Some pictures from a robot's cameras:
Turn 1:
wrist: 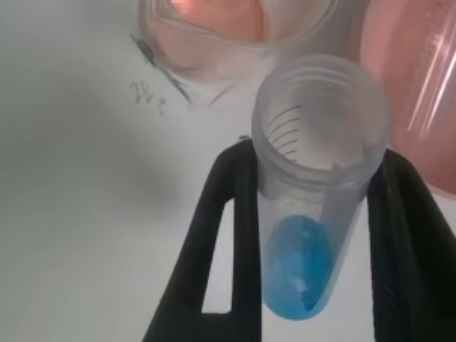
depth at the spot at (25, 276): 10.9 inches
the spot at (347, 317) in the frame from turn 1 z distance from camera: 12.6 inches
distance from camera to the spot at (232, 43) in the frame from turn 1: 11.7 inches
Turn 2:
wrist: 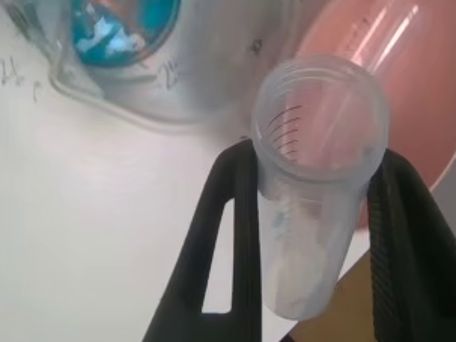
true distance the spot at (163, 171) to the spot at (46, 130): 2.7 inches
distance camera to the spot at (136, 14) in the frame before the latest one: 11.4 inches
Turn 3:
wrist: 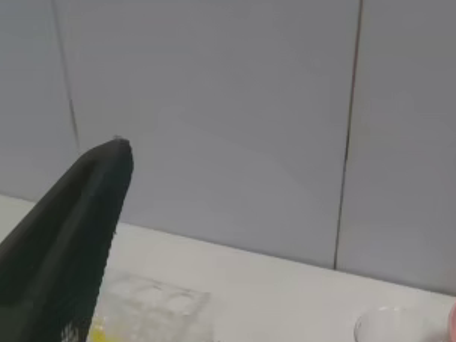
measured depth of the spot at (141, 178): 29.2 inches
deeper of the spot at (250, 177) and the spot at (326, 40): The spot at (250, 177)
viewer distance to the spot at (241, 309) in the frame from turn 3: 23.9 inches
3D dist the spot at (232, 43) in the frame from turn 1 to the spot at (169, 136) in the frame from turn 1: 2.7 inches
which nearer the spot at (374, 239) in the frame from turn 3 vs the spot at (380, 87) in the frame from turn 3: The spot at (380, 87) in the frame from turn 3
